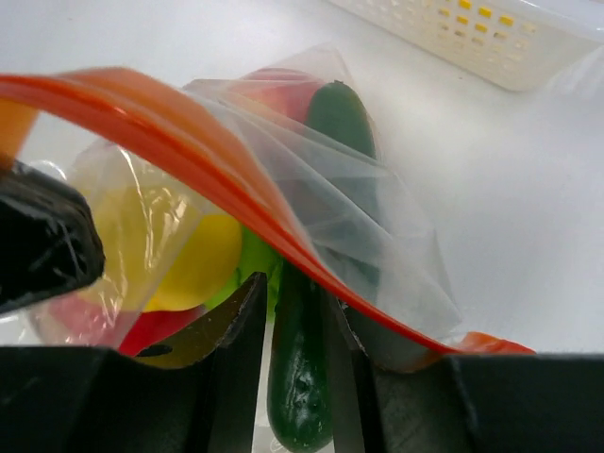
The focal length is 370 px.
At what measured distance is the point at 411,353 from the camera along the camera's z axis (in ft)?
0.24

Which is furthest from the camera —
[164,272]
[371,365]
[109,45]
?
[109,45]

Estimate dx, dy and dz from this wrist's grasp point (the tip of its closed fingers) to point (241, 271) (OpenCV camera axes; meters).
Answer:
(-0.023, -0.002, 0.011)

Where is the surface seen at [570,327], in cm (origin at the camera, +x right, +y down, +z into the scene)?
(14.7, 5.4, 20.0)

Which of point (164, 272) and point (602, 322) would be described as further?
point (602, 322)

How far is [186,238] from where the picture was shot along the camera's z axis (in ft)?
0.47

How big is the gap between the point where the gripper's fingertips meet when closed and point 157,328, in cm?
6.2

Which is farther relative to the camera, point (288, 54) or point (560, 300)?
point (288, 54)

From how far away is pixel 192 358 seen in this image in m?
0.07

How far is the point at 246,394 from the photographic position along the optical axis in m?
0.09

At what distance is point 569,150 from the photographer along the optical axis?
0.726ft

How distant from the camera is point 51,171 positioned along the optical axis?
0.29 metres

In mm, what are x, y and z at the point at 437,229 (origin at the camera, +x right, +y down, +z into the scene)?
(83, 0, 226)

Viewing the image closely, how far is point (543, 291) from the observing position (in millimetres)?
207

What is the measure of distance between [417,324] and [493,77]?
0.526 feet

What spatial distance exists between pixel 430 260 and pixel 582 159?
10.9cm

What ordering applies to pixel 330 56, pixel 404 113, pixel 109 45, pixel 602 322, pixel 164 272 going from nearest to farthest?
pixel 164 272
pixel 602 322
pixel 404 113
pixel 330 56
pixel 109 45

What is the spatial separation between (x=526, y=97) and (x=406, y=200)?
4.00 inches

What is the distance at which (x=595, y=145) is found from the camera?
0.22 meters

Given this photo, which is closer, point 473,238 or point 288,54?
point 473,238

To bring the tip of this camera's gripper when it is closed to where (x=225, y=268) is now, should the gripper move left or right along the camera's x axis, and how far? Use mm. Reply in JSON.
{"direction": "left", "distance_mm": 28}

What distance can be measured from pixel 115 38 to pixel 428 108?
265 mm

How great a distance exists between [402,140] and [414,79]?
0.04m

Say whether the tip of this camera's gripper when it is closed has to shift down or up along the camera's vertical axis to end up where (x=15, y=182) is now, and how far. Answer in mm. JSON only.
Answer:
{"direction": "up", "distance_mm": 26}

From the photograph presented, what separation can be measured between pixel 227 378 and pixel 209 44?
0.952 ft

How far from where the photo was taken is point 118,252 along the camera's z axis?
151 millimetres

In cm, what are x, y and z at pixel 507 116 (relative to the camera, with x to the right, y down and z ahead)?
(13.1, -7.2, 23.3)
